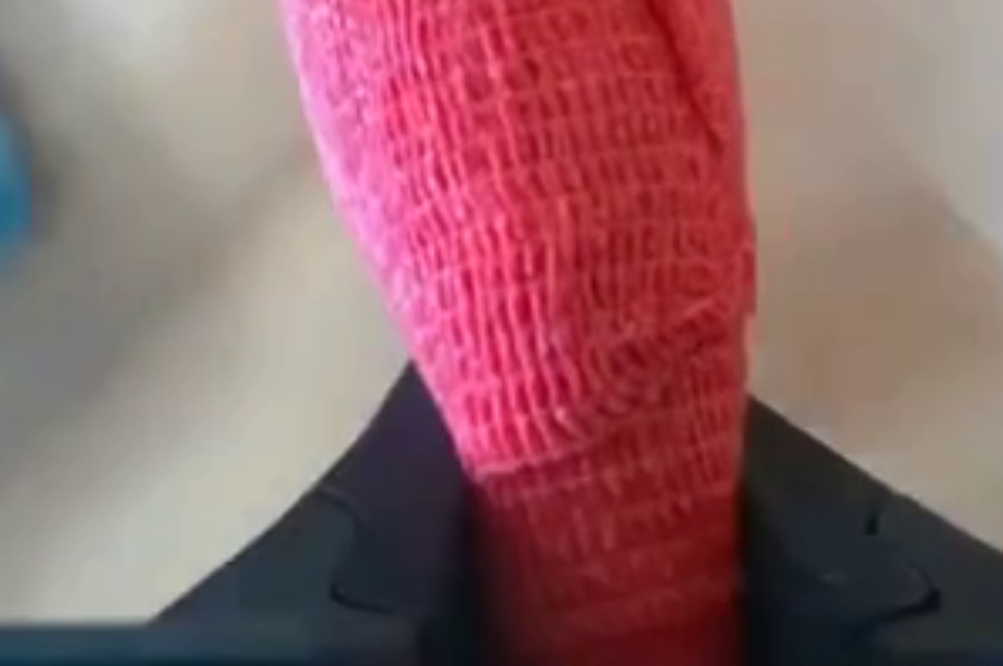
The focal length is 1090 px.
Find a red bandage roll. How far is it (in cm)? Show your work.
Location: (513, 136)
Edge pixels: (342, 204), (743, 118)
Size in the image = sqrt((743 - 342)^2 + (204 - 118)^2) = 410 px
Physical size ≈ 3.0 cm
Distance = focal length * physical size / size in the image = 1090 * 3.0 / 410 = 8.0 cm
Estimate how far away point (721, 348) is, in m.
0.075
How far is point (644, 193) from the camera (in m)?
0.074
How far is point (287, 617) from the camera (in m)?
0.058
